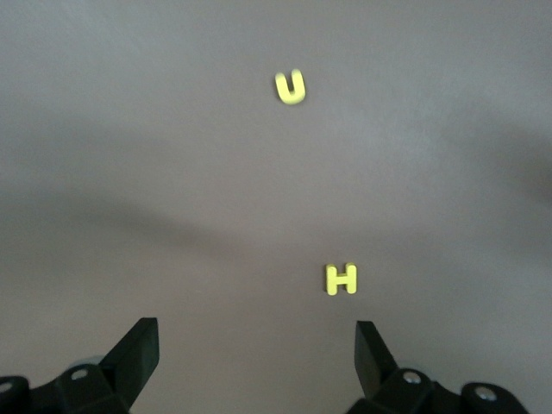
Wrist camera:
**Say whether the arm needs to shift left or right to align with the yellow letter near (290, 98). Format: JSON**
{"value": "right"}

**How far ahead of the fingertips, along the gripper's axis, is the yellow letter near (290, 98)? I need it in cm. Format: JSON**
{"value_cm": 14.5}

